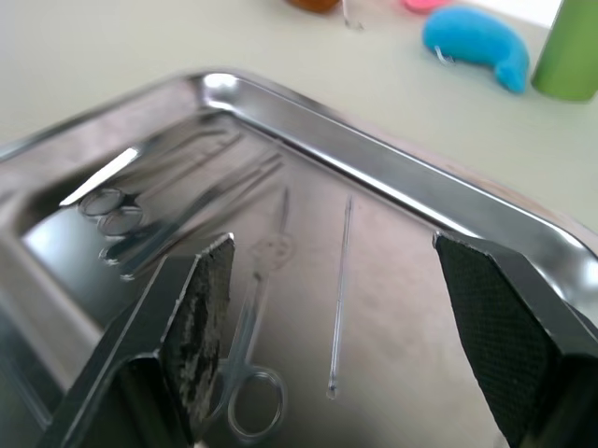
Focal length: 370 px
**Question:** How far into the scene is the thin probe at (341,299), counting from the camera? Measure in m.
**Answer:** 0.168 m.

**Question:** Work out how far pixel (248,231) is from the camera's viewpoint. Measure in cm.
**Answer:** 19.3 cm.

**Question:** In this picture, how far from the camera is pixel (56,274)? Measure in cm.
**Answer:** 16.3 cm.

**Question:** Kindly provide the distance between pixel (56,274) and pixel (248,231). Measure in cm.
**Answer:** 9.0 cm.

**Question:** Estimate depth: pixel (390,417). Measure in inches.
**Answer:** 5.3 in.

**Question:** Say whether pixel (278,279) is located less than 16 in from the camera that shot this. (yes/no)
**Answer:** Yes.

